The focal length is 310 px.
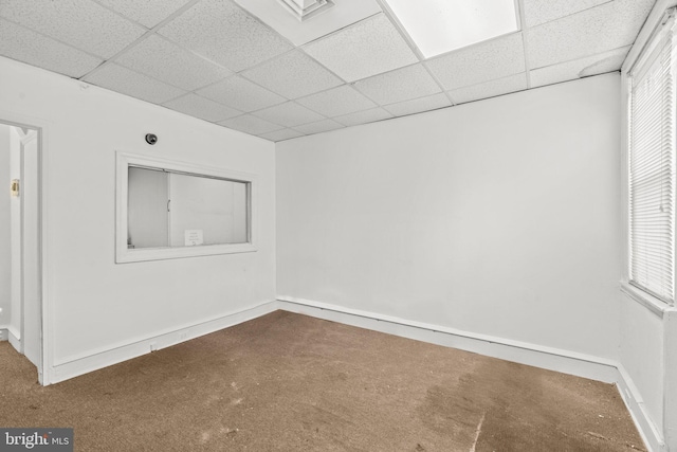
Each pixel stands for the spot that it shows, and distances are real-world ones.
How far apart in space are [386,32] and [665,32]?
1.64m

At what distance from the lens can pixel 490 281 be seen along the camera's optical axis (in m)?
3.18

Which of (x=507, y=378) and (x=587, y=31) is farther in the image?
(x=507, y=378)

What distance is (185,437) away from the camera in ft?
6.30

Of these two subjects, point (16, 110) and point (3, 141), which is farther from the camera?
point (3, 141)

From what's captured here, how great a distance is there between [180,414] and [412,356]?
2.11m

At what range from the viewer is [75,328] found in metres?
2.75

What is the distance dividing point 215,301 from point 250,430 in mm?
2235

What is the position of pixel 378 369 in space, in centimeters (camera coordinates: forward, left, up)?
(284, -37, -134)

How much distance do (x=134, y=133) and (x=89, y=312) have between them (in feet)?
5.91

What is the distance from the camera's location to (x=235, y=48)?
7.52 ft

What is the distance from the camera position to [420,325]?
11.7 ft

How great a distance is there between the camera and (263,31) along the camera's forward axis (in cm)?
211

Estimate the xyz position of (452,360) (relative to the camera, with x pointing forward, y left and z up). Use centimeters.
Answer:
(304, -113, -133)

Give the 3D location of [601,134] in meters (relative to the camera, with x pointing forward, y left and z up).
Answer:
(2.67, -2.29, 0.79)

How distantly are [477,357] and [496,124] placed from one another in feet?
7.84

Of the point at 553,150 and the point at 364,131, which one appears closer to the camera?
the point at 553,150

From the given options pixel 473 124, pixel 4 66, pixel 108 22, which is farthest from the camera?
pixel 473 124

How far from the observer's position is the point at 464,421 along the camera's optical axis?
2.10m

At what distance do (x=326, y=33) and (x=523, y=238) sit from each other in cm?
256

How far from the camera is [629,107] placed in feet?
7.95

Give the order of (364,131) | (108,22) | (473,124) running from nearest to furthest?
1. (108,22)
2. (473,124)
3. (364,131)

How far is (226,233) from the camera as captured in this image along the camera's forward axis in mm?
4801
